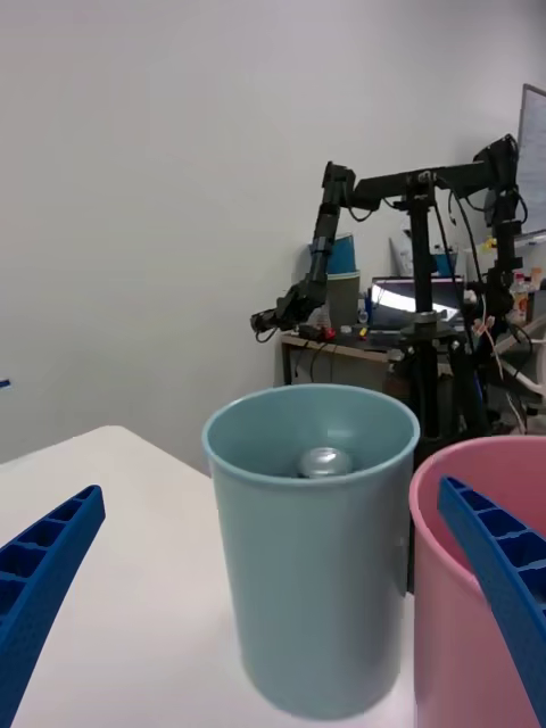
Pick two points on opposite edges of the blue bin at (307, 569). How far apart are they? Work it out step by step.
Actual size ~ 13.8 cm
Opposite edges: (223, 543), (406, 559)
Size in the image = sqrt((406 - 223)**2 + (559 - 543)**2) = 184 px
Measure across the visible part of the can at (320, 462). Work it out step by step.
Actual size ~ 4.4 cm
Opposite edges: (300, 465), (348, 458)
Size in the image = sqrt((348 - 300)**2 + (465 - 458)**2) = 49 px
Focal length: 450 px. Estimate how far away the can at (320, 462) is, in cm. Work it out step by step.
Depth = focal length * actual size / size in the image = 450 * 4.4 / 49 = 40.4 cm
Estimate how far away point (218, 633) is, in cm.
42.6
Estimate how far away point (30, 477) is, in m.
0.724
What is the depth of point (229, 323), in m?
1.740
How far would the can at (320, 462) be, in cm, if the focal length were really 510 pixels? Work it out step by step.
Depth = focal length * actual size / size in the image = 510 * 4.4 / 49 = 45.8 cm
